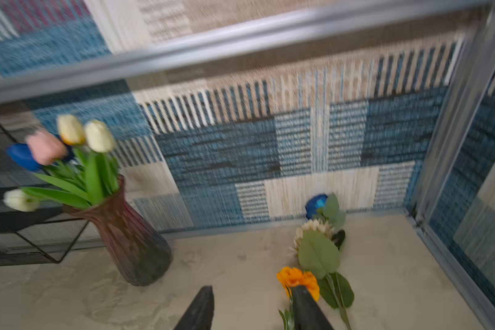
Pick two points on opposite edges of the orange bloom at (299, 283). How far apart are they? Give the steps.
True size ≈ 6.4 cm
Endpoints: (279, 281), (318, 285)
Size in the image = √((318 − 279)² + (285 − 281)²) = 39 px
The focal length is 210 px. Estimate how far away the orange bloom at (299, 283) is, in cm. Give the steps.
Depth = focal length × true size ÷ size in the image = 210 × 6.4 ÷ 39 = 34.5 cm
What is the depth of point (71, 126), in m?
0.317
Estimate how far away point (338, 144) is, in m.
0.427
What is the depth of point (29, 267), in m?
0.557
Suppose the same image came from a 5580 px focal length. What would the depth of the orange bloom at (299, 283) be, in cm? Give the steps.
Depth = focal length × true size ÷ size in the image = 5580 × 6.4 ÷ 39 = 915.7 cm
